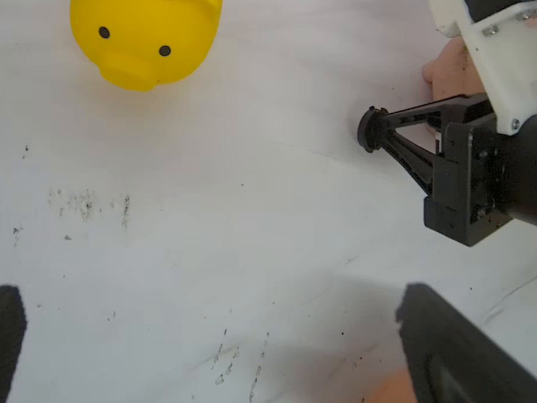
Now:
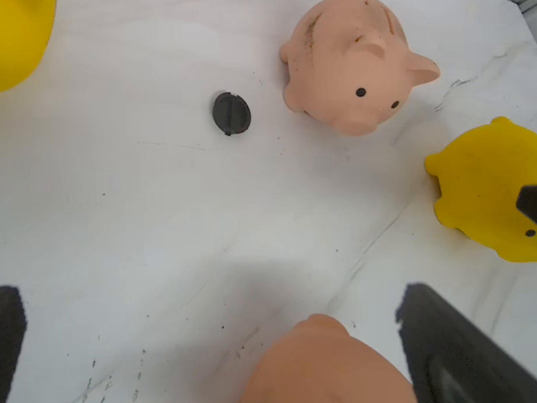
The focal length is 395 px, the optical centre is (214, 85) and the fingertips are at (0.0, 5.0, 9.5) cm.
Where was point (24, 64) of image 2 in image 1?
[193, 62]
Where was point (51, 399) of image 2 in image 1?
[188, 352]
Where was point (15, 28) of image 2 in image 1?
[195, 33]
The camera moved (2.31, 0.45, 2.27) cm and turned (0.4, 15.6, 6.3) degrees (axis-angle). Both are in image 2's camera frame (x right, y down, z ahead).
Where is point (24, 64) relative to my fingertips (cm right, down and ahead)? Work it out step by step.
Same point in image 1: (193, 62)
Lens distortion: small
Without the rotation = (193, 62) rotated by (-0.4, -15.6, -6.3) degrees = (79, 72)
Shift in x = 79 − 24 = 55 px
Pixels from centre = 79 − 214 = -135 px
Depth = (focal length × move right − pixels from centre × move ahead) / shift = (395 × 2.31 − (-135) × 2.27) / 55 = (912.45 − (-306.45)) / 55 = 1218.9 / 55 = 22.2 cm
Right of the camera = (x − centre x) × depth / focal length = (24 − 214) × 22.2 / 395 = -10.7 cm
Down from the camera = (y − centre y) × depth / focal length = (64 − 85) × 22.2 / 395 = -1.2 cm
Offset = (right, down, depth) − fingertips = (-10.7, -1.2, 22.2) − (0.0, 5.0, 9.5) = (-10.7, -6.2, 12.7) cm
Between the fingers? no
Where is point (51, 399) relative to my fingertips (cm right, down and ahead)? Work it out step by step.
Same point in image 1: (188, 352)
Lens distortion: small
Without the rotation = (188, 352) rotated by (-0.4, -15.6, -6.3) degrees = (107, 376)
Shift in x = 107 − 51 = 56 px
Pixels from centre = 107 − 214 = -107 px
Depth = (focal length × move right − pixels from centre × move ahead) / shift = (395 × 2.31 − (-107) × 2.27) / 56 = (912.45 − (-242.89)) / 56 = 1155.34 / 56 = 20.6 cm
Right of the camera ≈ -8.6 cm
Down from the camera ≈ 15.4 cm
Offset = (right, down, depth) − fingertips = (-8.6, 15.4, 20.6) − (0.0, 5.0, 9.5) = (-8.6, 10.4, 11.1) cm
Between the fingers? no
